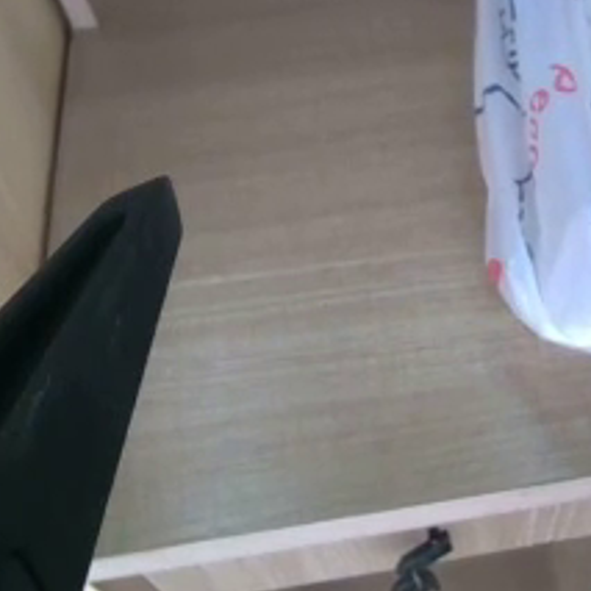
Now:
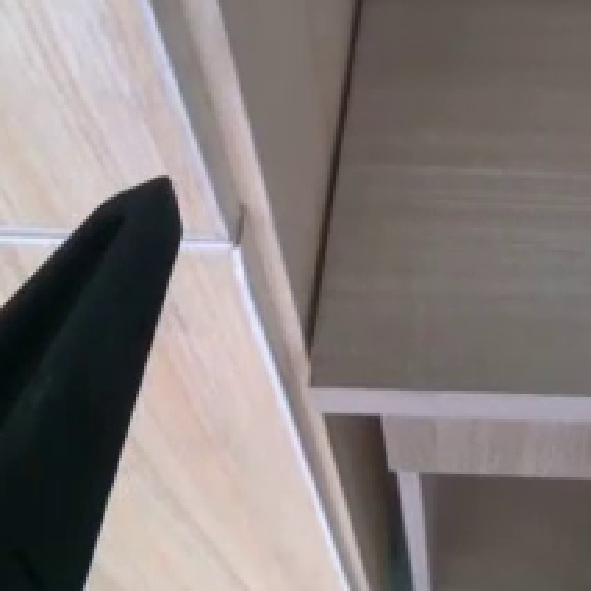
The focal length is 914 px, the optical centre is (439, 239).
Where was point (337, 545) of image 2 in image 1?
out of view
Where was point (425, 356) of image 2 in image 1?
[147, 509]
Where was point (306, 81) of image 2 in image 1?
out of view
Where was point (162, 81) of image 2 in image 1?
out of view
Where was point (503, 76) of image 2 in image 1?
[219, 168]
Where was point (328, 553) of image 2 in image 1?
out of view
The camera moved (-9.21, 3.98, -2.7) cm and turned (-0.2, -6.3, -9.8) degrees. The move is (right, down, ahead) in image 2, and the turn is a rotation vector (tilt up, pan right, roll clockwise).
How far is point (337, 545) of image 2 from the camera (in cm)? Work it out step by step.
In image 1: out of view, so can't triangulate
Depth by eye: about 64.0 cm
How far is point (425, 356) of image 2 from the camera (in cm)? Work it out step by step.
In image 1: (147, 509)
Lens distortion: small
With the camera's turn undone = (147, 509) rotated by (0.2, 6.3, 9.8) degrees = (215, 454)
Parallax in x = 215 - 425 = -210 px
Pixels from centre = 215 - 439 = -224 px
Depth = (focal length * move right - pixels from centre * move ahead) / parallax = (914 * (-9.21) - (-224) * (-2.7)) / (-210) = (-8417.94 - 604.8) / (-210) = -9022.74 / (-210) = 43.0 cm
